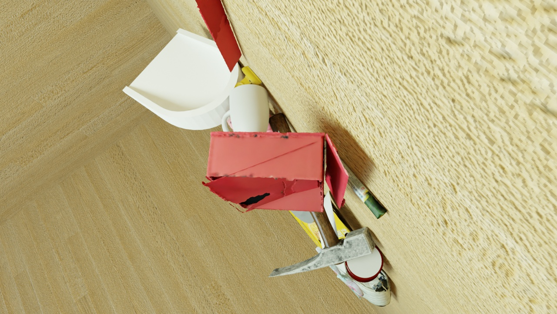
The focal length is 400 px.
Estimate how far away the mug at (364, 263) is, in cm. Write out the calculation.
Edge pixels: (348, 273), (382, 254)
Actual size across the view ≈ 8.0 cm
Size in pixels = √((382 − 348)² + (273 − 254)²) = 39 px
Depth = focal length × actual size ÷ size in pixels = 400 × 8.0 ÷ 39 = 82.1 cm
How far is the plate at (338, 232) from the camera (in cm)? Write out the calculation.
Edge pixels: (327, 192), (343, 274)
Actual size across the view ≈ 17.7 cm
Size in pixels = √((343 − 327)² + (274 − 192)²) = 84 px
Depth = focal length × actual size ÷ size in pixels = 400 × 17.7 ÷ 84 = 84.3 cm
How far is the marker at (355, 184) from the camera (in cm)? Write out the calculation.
Edge pixels: (325, 135), (385, 213)
Actual size across the view ≈ 13.3 cm
Size in pixels = √((385 − 325)² + (213 − 135)²) = 98 px
Depth = focal length × actual size ÷ size in pixels = 400 × 13.3 ÷ 98 = 54.3 cm
